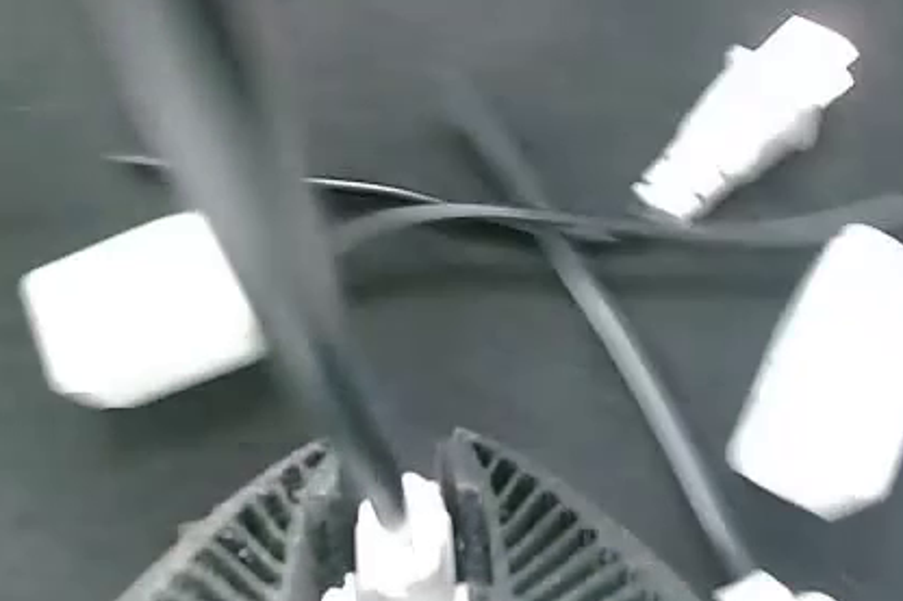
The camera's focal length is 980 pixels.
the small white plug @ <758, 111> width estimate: 24 millimetres
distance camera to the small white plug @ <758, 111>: 224 millimetres
